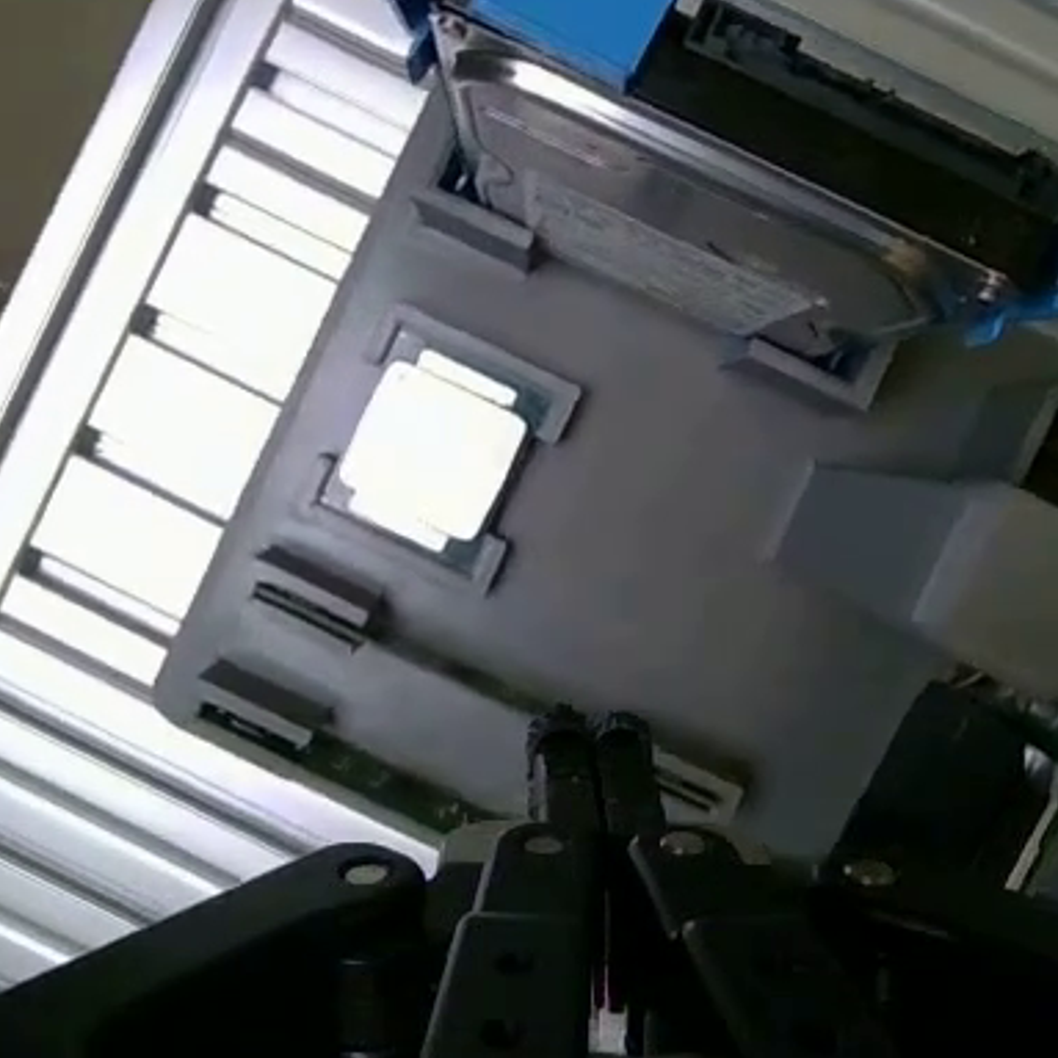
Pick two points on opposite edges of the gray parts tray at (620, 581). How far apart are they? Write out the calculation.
True size ≈ 19.9 cm
Edge pixels: (291, 404), (946, 662)
Size in the image = √((946 - 291)² + (662 - 404)²) = 704 px
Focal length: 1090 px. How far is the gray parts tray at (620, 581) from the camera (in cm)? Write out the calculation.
Distance from the camera = focal length · true size / size in the image = 1090 · 19.9 / 704 = 30.8 cm
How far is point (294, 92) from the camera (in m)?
0.318
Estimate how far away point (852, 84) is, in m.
0.159
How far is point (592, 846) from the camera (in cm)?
11.3
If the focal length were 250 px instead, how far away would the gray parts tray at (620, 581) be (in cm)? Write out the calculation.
Distance from the camera = focal length · true size / size in the image = 250 · 19.9 / 704 = 7.1 cm
